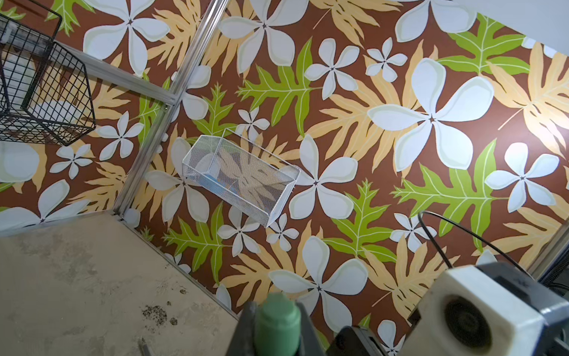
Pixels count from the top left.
[INFO] lens-to-spot at x=166, y=167 distance: 31.4 in
[INFO] nearest to cam (the spot at x=499, y=290|the spot at x=241, y=237): the spot at x=499, y=290
[INFO] the spot at x=559, y=103 depth: 22.9 in
[INFO] distance camera to the spot at x=345, y=141: 26.5 in
